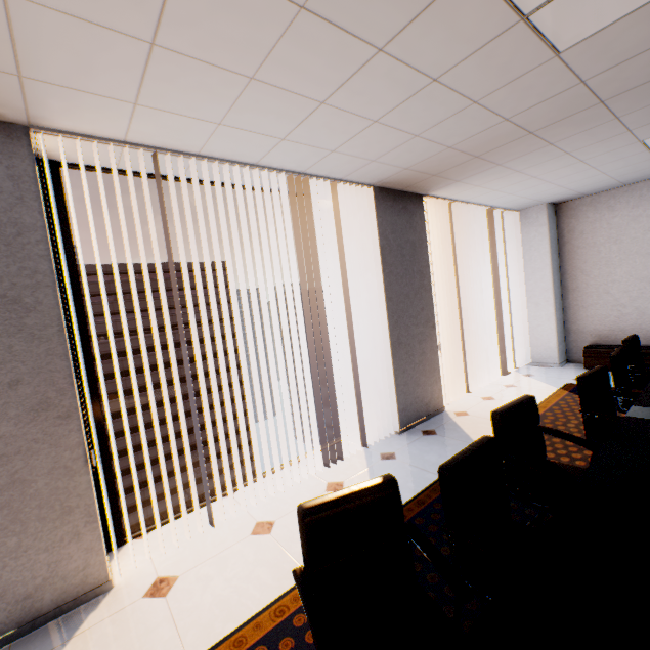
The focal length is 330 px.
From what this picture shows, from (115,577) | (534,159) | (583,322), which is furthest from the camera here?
(583,322)

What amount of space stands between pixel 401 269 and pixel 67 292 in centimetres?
337

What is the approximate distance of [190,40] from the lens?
1.53m

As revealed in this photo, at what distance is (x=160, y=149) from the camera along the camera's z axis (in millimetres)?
2424

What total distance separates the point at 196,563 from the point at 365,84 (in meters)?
3.38

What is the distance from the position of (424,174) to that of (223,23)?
107 inches

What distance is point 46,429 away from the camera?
2017 millimetres

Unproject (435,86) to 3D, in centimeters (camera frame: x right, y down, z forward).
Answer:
(71, -153, 210)

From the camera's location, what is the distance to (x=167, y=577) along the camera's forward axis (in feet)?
7.31

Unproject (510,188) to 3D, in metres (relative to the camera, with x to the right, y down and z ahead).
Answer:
(2.65, -1.94, 4.67)

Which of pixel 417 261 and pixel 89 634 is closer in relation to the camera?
pixel 89 634

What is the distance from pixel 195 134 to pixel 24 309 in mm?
1570

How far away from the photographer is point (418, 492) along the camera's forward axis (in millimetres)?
2798

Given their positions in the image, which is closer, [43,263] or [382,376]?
[43,263]

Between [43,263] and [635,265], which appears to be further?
[635,265]

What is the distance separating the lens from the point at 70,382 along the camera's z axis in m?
2.09

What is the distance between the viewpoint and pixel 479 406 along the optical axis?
4.61 metres

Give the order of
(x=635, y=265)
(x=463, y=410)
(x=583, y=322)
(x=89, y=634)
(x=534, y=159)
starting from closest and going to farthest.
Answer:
(x=89, y=634)
(x=534, y=159)
(x=463, y=410)
(x=635, y=265)
(x=583, y=322)

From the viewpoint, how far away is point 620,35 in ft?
6.04

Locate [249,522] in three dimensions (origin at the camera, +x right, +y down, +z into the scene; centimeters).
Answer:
(-62, 163, 270)

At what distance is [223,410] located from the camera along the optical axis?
60363mm

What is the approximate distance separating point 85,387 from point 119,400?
57569mm

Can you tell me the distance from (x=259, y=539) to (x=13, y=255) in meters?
2.51
